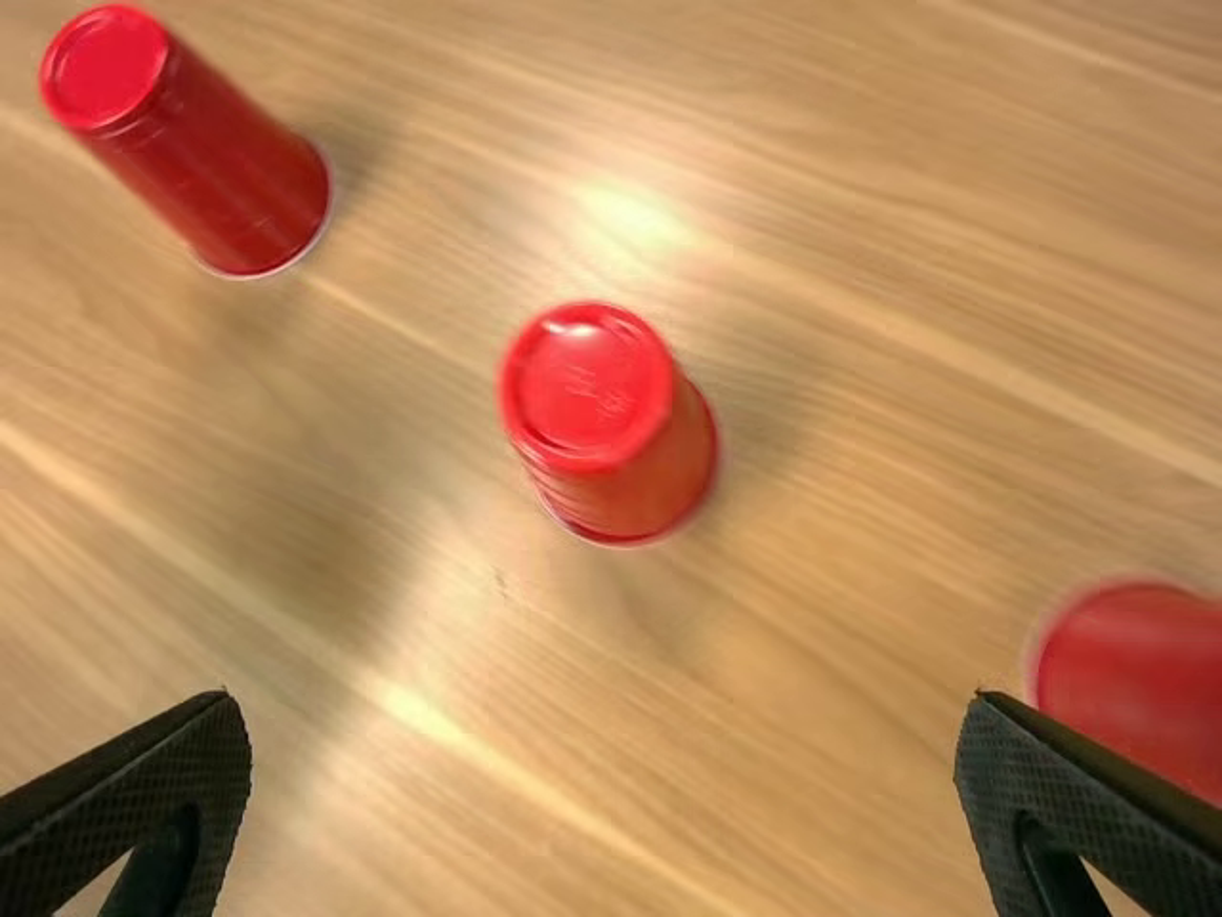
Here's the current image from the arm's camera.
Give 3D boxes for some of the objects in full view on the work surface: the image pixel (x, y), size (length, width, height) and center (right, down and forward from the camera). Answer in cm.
red plastic cup: [610, 432], [7.5, 7.3, 11.5], [0.6, -0.8, 30.8] cm
red plastic cup: [247, 193], [7.6, 7.5, 11.2], [-20.5, -14.8, 36.7] cm

